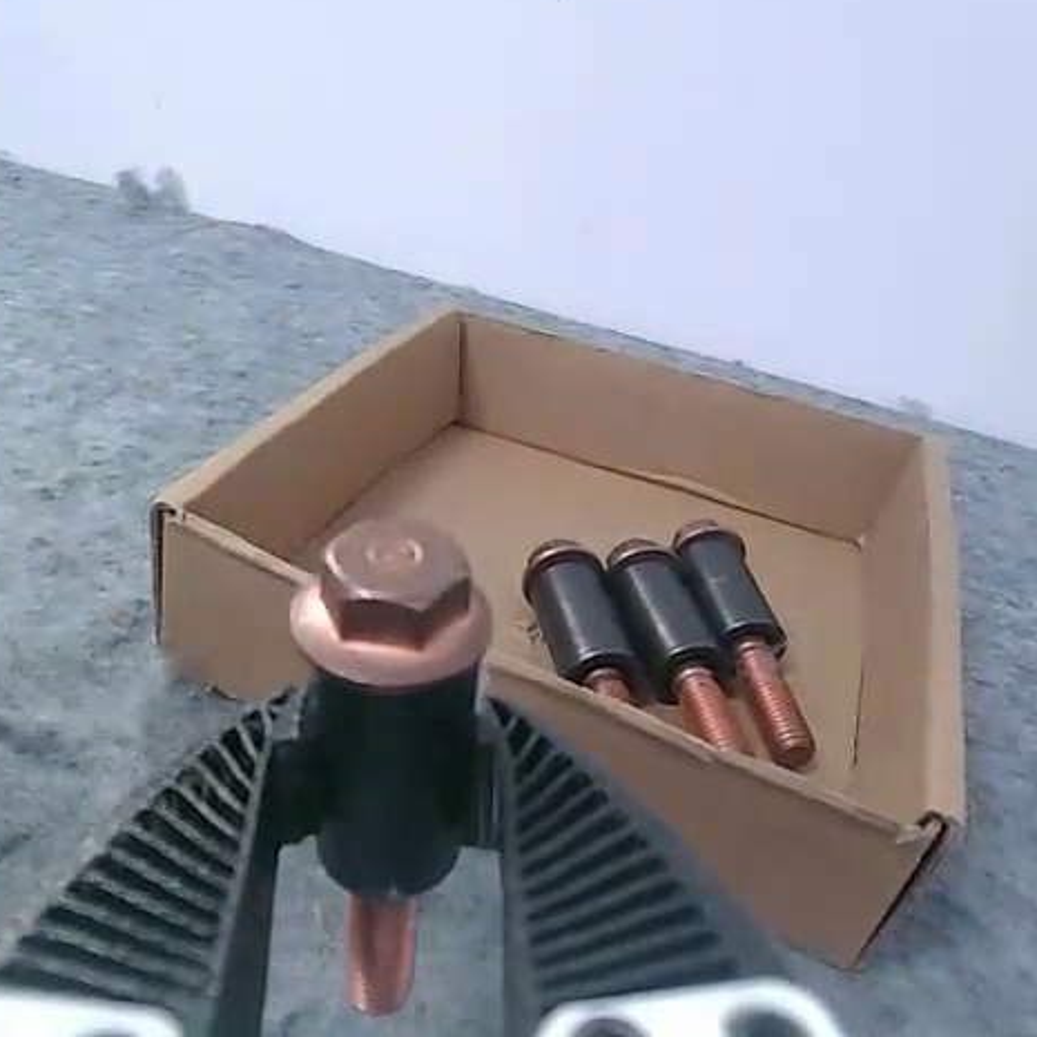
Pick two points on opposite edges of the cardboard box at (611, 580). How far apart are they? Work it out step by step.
Physical span ≈ 20.0 cm
Edge pixels: (262, 425), (962, 737)
Span in the image = √((962 - 262)² + (737 - 425)²) = 766 px
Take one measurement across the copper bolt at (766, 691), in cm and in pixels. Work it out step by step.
Physical span ≈ 4.1 cm
Edge pixels: (743, 640), (801, 765)
Span in the image = √((801 - 743)² + (765 - 640)²) = 138 px
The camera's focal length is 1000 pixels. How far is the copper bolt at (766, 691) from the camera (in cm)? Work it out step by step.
Depth = focal length · physical span / span in the image = 1000 · 4.1 / 138 = 29.7 cm
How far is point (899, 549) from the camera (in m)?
0.334
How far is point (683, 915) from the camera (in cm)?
8.7
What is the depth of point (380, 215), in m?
0.593
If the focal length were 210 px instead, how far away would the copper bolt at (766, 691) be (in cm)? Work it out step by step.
Depth = focal length · physical span / span in the image = 210 · 4.1 / 138 = 6.2 cm
